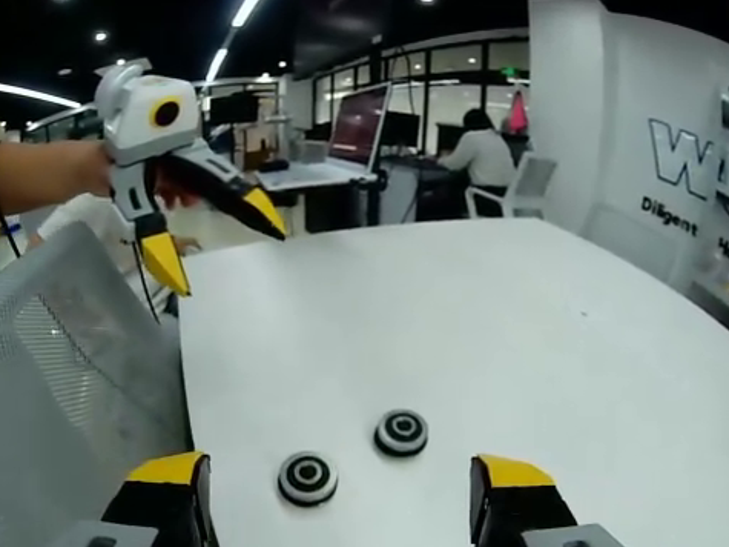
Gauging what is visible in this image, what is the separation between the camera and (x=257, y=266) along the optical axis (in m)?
0.535

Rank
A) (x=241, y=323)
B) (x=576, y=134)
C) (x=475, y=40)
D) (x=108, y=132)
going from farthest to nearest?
(x=475, y=40) → (x=576, y=134) → (x=241, y=323) → (x=108, y=132)

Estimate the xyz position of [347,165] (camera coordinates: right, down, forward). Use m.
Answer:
(-0.042, -0.290, 0.832)

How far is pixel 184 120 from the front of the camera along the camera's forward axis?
8.24 inches

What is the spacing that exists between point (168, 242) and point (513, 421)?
334 mm

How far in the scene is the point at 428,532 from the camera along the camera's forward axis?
170 mm

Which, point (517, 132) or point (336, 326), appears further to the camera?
point (517, 132)

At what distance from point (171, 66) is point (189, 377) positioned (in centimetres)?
463.7

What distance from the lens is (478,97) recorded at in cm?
298.5

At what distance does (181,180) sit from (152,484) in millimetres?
240

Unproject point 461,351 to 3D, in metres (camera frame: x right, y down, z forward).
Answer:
(0.116, 0.091, 0.367)

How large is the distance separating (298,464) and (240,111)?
3.276m

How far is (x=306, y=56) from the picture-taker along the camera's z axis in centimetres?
79.8

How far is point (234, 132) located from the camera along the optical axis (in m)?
3.021

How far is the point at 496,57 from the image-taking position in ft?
8.740

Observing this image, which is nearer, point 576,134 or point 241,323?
point 241,323

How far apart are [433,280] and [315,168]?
529 mm

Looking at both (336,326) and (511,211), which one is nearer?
(336,326)

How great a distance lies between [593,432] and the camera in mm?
248

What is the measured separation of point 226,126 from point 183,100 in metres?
3.345

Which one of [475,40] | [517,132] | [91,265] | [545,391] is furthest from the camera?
[475,40]

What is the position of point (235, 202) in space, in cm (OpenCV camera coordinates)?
(-10.2, -5.9, 24.1)

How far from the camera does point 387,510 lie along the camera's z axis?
186 mm
